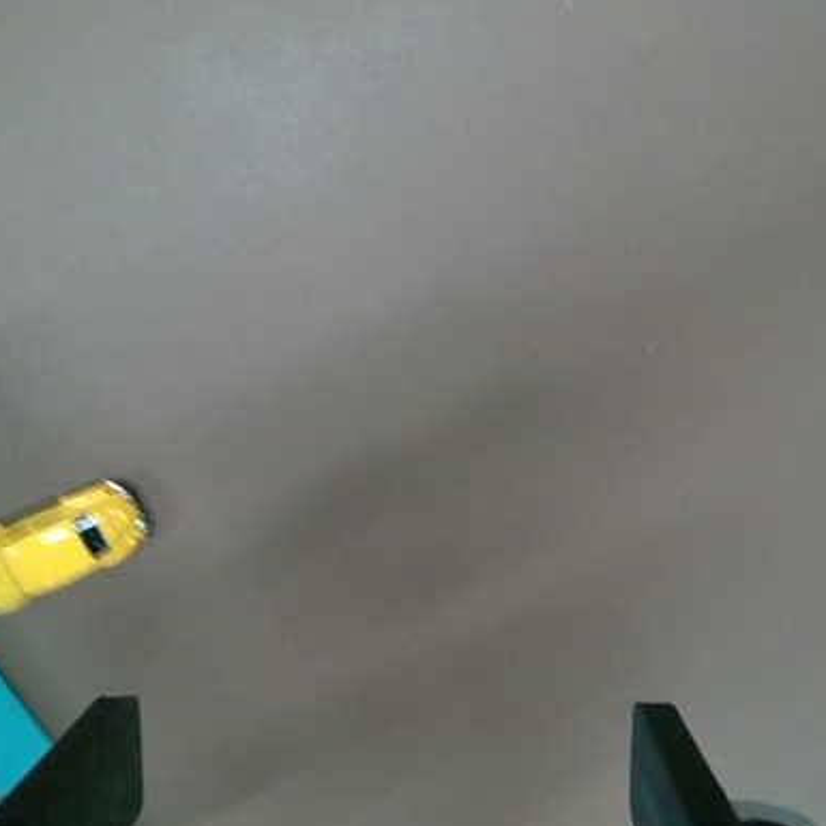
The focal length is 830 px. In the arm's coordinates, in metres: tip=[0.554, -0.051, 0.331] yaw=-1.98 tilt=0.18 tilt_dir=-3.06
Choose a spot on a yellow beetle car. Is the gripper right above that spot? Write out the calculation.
Yellow beetle car: at (18, 558)
Where the gripper would land: (373, 367)
Gap right in the image ≈ -0.203 m
Gap up in the image ≈ -0.096 m
Image right, in the arm's axes = (cos(yaw), sin(yaw)) = (cos(-1.98), sin(-1.98)) = (-0.398, -0.917)
Image up, in the arm's axes = (-sin(yaw), cos(yaw)) = (0.917, -0.398)
Move = gap right × image right + gap up × image up = -0.203 × (-0.398, -0.917) + (-0.096) × (0.917, -0.398) = (-0.007, 0.224) m
Goal = tip + move = (0.554, -0.051) + (-0.007, 0.224) = (0.547, 0.173) m
Distance to move = √((-0.007)² + 0.224²) = 0.224 m
Lined up (within 0.02 m)? 0.224 ≥ 0.02, so no
